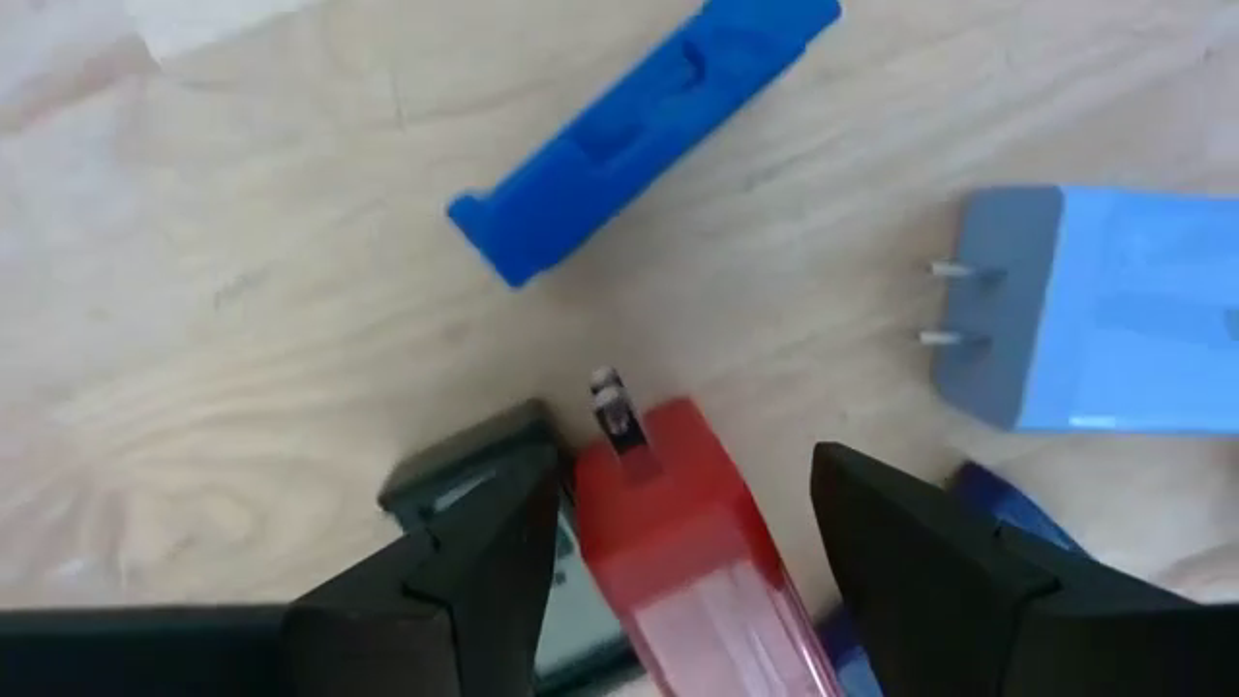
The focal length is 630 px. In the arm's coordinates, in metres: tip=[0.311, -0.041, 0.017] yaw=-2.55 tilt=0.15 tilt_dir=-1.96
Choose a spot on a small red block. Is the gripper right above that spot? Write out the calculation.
Small red block: at (666, 533)
Spot straight below the gripper: (682, 464)
Error right in the image ≈ -0.007 m
Error up in the image ≈ 0.000 m
Image right, in the arm's axes = (cos(yaw), sin(yaw)) = (cos(-2.55), sin(-2.55)) = (-0.830, -0.558)
Image up, in the arm's axes = (-sin(yaw), cos(yaw)) = (0.558, -0.830)
Move = error right · image right + error up · image up = -0.007 · (-0.830, -0.558) + 0.000 · (0.558, -0.830) = (0.006, 0.004) m
New position = tip + move = (0.311, -0.041) + (0.006, 0.004) = (0.317, -0.037) m
Distance to move = √(0.006² + 0.004²) = 0.007 m
Lined up (within 0.02 m)? 0.007 < 0.02, so yes
